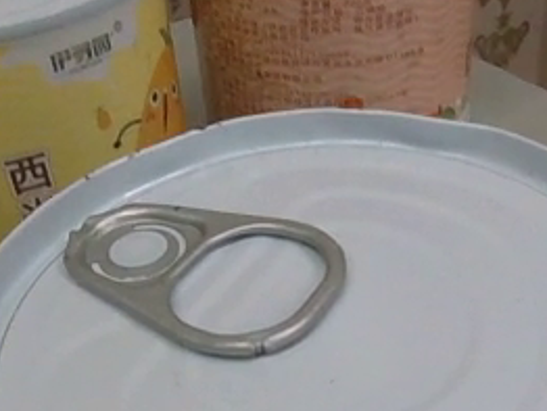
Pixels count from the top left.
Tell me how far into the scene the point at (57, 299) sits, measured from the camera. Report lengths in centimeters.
Measured from the camera, the point at (57, 299) is 8.7 cm away.
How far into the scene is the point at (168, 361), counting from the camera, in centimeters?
The distance between the lens and the point at (168, 361) is 7.8 cm.
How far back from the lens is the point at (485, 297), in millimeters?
The depth of the point at (485, 297) is 81 mm.
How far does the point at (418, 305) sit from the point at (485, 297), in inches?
Between the point at (485, 297) and the point at (418, 305), the distance is 0.3 in.
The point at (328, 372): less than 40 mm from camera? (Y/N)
N
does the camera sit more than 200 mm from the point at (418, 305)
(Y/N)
N
